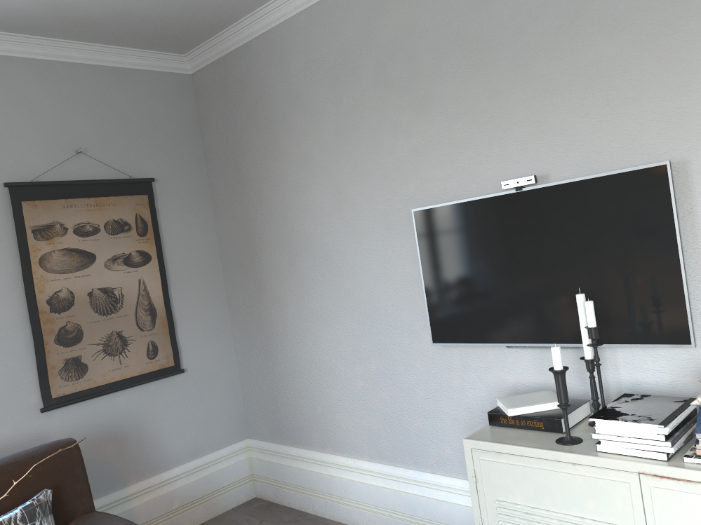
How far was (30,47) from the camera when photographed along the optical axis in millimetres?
3152

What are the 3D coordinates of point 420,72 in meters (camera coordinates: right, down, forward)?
(0.30, -0.81, 2.65)

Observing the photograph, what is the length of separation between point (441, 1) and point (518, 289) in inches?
47.7

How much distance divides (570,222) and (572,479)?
89 centimetres

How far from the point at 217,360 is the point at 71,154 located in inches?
56.7

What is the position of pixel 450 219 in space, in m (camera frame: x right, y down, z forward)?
(0.42, -0.18, 2.60)

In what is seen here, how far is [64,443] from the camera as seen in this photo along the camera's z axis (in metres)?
2.61

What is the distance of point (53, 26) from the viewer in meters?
3.04

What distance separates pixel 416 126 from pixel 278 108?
94cm

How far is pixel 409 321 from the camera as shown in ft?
9.42

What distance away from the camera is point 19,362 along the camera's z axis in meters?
3.02

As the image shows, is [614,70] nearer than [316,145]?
Yes

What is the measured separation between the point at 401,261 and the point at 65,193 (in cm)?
177

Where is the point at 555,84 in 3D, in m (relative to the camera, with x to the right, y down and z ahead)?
(0.74, -0.65, 2.25)

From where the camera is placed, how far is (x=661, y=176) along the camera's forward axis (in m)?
2.01

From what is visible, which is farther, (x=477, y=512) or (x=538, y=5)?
(x=538, y=5)

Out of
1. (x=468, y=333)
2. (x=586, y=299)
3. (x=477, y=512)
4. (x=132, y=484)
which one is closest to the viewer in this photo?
(x=477, y=512)

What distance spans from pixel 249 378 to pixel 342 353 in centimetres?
88

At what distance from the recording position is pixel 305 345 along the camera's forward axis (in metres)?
3.41

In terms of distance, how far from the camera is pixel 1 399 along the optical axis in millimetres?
2950

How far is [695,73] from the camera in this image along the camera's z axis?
1.94 meters

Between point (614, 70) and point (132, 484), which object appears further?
point (132, 484)

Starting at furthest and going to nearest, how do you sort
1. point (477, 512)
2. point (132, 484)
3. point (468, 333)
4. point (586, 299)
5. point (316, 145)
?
point (132, 484) → point (316, 145) → point (468, 333) → point (586, 299) → point (477, 512)
